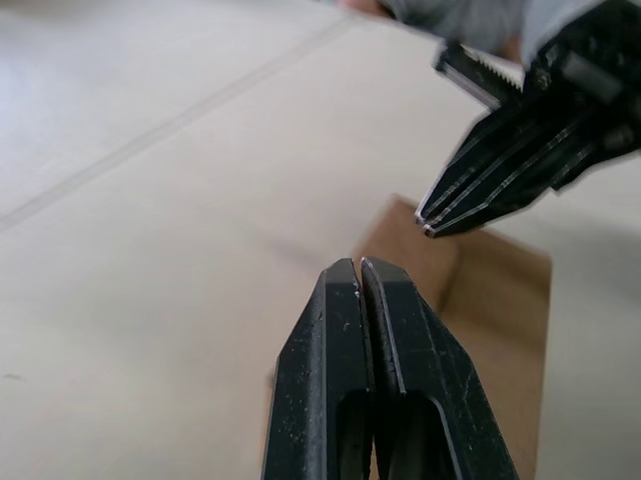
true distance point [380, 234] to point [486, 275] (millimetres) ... 45
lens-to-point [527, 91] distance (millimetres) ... 145
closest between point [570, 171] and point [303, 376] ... point [303, 376]
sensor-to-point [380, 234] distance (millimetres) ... 139
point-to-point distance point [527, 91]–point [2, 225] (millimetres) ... 248
